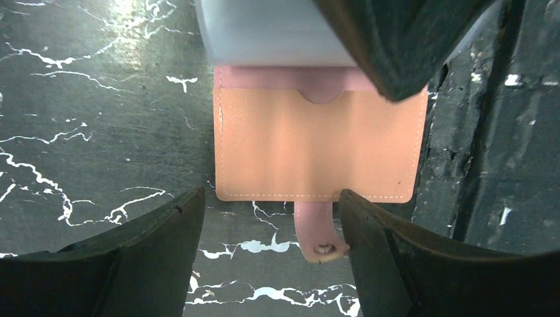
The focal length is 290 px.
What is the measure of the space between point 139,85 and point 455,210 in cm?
19.4

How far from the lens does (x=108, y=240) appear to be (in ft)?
0.262

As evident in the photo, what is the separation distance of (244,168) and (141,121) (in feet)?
0.204

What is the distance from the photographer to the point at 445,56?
70 millimetres

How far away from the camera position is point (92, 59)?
0.146 metres

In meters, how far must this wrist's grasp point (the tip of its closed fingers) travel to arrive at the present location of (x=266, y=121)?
0.038

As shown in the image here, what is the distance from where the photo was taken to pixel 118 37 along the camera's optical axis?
5.64 inches

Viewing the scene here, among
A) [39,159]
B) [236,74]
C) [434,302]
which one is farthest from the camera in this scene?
[39,159]

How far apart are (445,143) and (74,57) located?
0.672 ft

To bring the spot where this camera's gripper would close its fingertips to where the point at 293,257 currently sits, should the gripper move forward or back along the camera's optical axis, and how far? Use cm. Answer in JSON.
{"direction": "forward", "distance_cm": 2.2}

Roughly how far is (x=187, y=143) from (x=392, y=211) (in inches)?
4.88

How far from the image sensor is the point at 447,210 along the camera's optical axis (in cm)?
16.9

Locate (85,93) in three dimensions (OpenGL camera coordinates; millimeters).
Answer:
(-101, 36, -151)

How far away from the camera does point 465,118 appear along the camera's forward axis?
0.508ft

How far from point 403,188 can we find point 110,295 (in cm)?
13.6

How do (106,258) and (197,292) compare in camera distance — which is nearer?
(106,258)

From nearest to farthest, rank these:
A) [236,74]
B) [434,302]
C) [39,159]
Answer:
[434,302], [236,74], [39,159]

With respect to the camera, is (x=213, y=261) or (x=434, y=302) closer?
(x=434, y=302)

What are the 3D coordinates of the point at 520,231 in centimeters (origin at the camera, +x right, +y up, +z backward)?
(14.5, -4.1, -16.6)

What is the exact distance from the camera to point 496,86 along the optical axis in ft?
0.488

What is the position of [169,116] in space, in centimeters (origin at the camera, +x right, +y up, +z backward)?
(-5.6, 2.4, -15.3)

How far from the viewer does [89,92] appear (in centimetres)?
15.1

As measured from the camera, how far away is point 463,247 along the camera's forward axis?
7.4 centimetres

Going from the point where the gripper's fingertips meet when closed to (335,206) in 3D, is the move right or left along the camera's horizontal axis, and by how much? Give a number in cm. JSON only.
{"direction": "right", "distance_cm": 3.6}

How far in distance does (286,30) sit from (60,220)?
0.560ft

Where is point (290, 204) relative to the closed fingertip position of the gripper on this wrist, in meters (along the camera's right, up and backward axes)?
(0.011, -0.007, -0.014)

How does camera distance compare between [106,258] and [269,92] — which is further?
[269,92]
